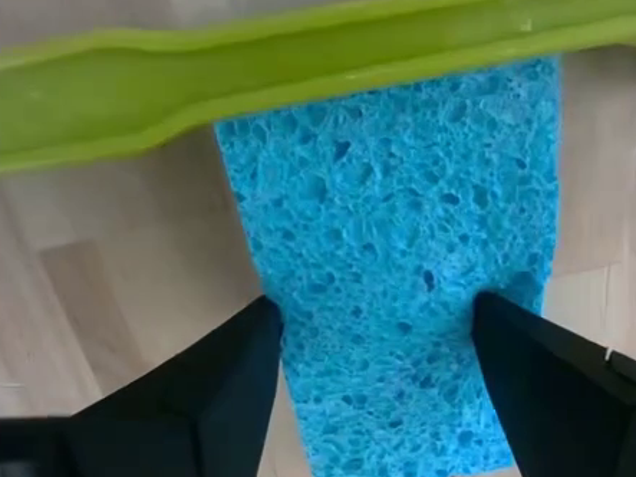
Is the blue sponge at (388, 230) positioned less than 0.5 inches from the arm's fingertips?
no

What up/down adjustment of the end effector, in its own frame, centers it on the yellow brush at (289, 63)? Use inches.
up 2.2

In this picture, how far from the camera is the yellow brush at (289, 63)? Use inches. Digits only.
3.2

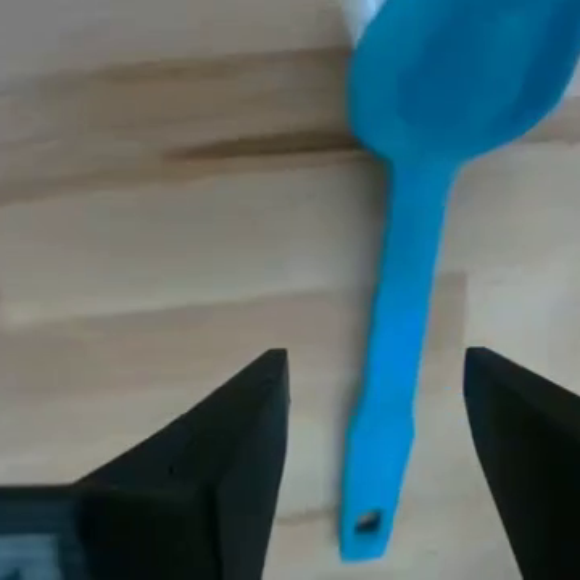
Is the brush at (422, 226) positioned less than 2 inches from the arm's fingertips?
yes

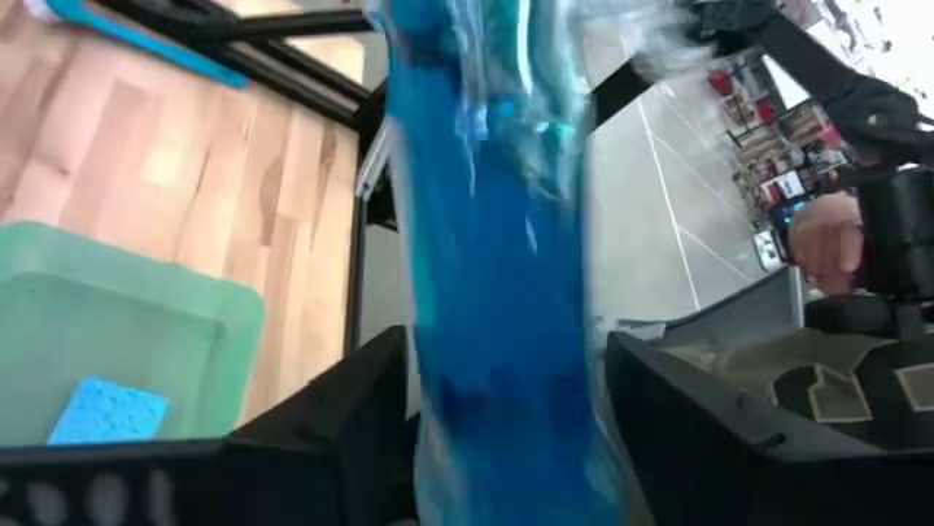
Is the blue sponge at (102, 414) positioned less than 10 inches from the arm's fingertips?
no

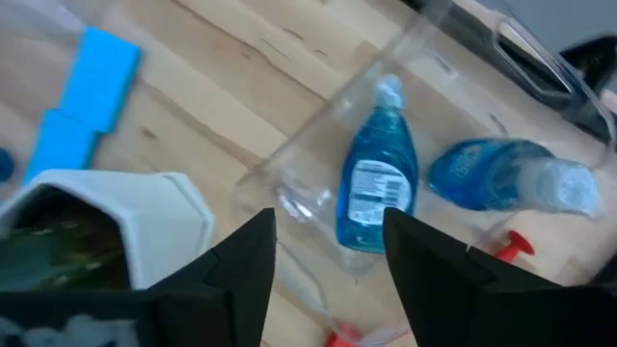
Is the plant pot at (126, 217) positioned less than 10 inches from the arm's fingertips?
yes

